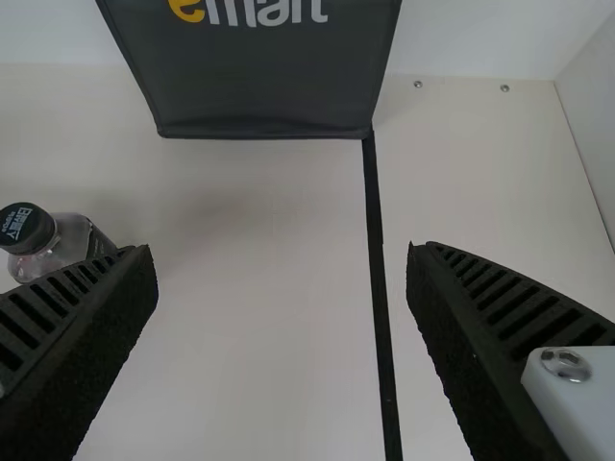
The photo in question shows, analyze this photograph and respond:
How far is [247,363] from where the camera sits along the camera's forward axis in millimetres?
405

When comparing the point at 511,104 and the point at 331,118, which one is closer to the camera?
the point at 331,118

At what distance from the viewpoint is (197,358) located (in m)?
0.41

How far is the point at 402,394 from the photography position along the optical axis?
40.0cm

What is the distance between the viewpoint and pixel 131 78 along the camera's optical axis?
567mm

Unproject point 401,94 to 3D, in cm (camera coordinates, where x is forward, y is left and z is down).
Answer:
(58.0, -14.3, -20.9)

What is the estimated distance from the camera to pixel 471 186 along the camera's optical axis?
516 mm

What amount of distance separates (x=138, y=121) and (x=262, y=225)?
9.61 inches

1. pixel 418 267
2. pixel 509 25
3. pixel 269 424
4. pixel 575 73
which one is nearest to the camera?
pixel 418 267

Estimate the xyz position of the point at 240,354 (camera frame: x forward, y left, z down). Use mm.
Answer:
(409, 73, 135)

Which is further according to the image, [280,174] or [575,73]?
[575,73]

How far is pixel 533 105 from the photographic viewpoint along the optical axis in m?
0.59

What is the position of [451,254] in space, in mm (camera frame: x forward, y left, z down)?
(104, -40, 7)

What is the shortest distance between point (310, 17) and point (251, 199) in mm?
223

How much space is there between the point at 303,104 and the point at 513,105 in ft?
1.14

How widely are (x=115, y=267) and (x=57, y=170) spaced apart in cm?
49.5

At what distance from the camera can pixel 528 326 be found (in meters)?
0.08

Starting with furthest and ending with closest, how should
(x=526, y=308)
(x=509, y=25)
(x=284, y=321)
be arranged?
(x=509, y=25) > (x=284, y=321) > (x=526, y=308)

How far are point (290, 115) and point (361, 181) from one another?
12.8 centimetres

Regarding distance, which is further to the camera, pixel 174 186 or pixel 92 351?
pixel 174 186

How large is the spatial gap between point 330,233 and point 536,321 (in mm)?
399

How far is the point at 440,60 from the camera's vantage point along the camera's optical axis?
0.57 metres

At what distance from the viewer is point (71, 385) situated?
0.236 ft
